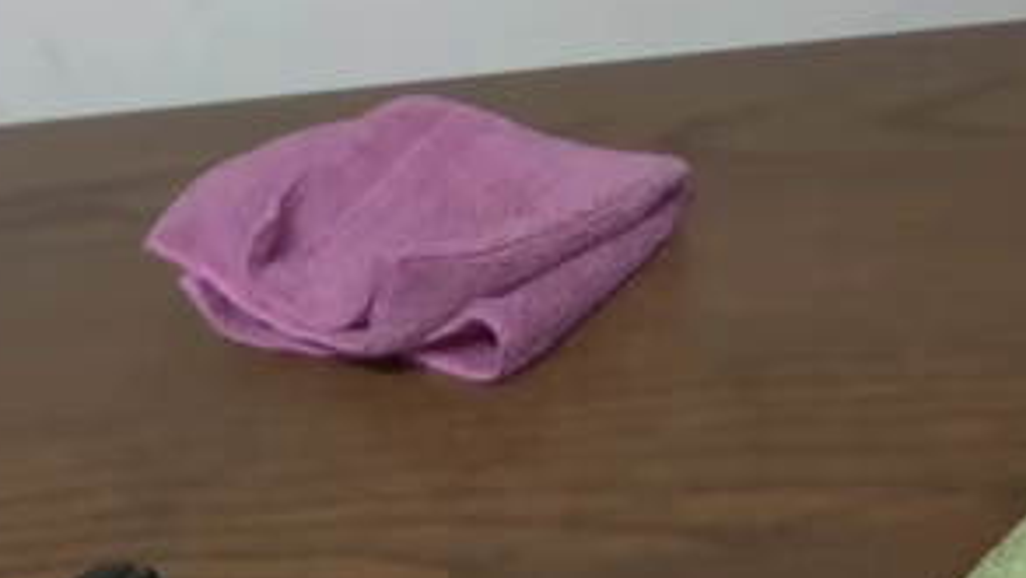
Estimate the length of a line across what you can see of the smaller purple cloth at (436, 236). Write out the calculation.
Actual size ~ 18.0 cm
Opposite edges: (180, 197), (637, 267)
Size in pixels = sqrt((637 - 180)**2 + (267 - 197)**2) = 462 px
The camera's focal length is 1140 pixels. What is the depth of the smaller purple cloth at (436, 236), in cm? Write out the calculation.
Depth = focal length * actual size / size in pixels = 1140 * 18.0 / 462 = 44.4 cm
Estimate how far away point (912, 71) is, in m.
0.597
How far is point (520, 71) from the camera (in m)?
0.649
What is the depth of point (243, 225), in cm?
42.9
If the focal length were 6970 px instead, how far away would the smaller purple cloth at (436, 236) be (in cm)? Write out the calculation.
Depth = focal length * actual size / size in pixels = 6970 * 18.0 / 462 = 271.6 cm
